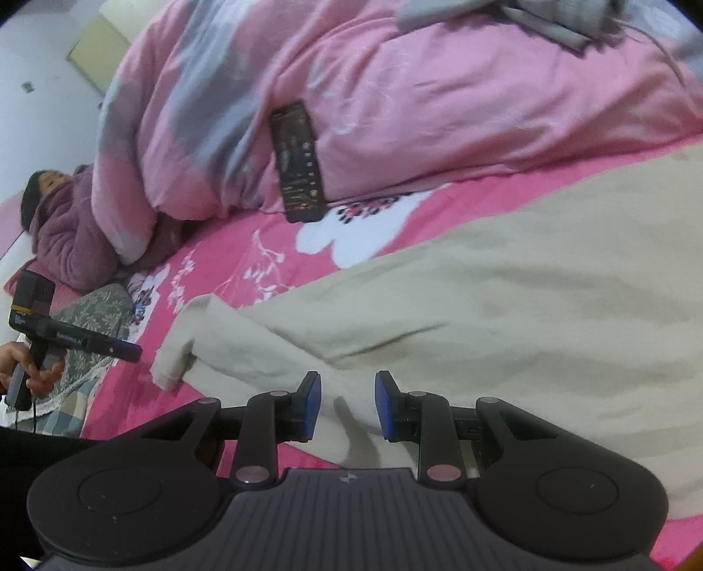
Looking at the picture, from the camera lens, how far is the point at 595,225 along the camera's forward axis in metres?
0.179

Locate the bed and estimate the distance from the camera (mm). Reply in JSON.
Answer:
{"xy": [211, 281], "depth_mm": 473}

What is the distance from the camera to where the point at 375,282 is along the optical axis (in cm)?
26.7

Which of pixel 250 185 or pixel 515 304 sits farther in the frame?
pixel 250 185

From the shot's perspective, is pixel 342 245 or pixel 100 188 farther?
pixel 100 188

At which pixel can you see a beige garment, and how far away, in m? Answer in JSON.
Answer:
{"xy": [505, 281], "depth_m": 0.200}

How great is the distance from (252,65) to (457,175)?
1.065ft

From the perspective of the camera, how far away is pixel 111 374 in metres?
0.496

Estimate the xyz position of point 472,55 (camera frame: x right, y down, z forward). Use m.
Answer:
(0.121, -0.239, 0.237)

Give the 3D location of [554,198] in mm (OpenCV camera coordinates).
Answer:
(161, -79, 211)

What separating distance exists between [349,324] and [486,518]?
0.210 meters

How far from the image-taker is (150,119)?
1.411ft

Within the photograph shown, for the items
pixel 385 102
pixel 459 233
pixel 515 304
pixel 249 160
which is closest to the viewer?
pixel 515 304

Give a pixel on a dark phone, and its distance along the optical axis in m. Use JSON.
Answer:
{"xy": [298, 163], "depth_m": 0.413}

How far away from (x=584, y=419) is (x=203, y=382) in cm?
27.8

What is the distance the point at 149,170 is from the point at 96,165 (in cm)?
12.2

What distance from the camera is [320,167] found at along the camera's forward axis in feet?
1.292

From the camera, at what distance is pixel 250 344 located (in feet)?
0.759

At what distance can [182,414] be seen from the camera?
79mm

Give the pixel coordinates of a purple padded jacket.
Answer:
(66, 237)

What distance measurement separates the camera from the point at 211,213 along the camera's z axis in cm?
57.8
